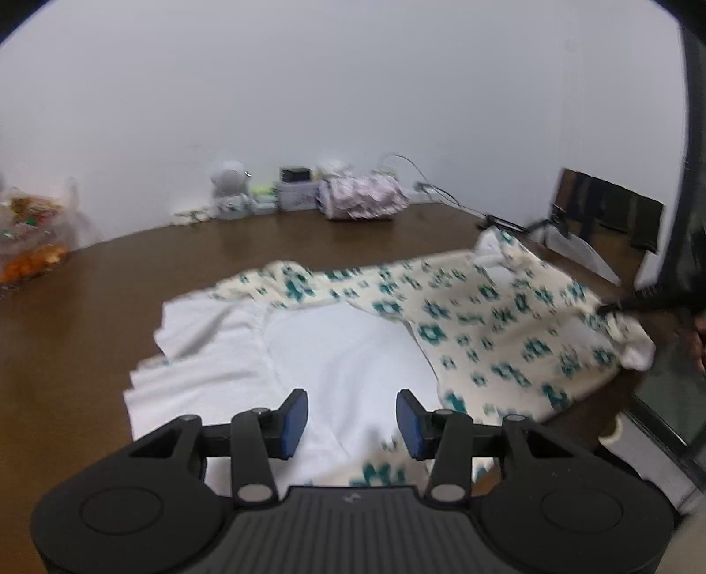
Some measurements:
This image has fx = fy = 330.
Query: Distance, the point at (365, 474) to the point at (257, 351)? Answer in m. Answer in JSON.
Result: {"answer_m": 0.150}
Query: I'm trying to figure out how much farther back the point at (257, 351) is than the point at (536, 409). Any idea? Answer in m. Answer in JSON.
Result: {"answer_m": 0.050}
Query: Looking at this photo, what's the depth of the point at (392, 98)? Answer in m. Answer in JSON.
Result: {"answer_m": 0.749}
Query: Which is farther away in this picture, the point at (130, 229) or the point at (308, 256)? Answer in JSON.
Result: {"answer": "point at (130, 229)"}
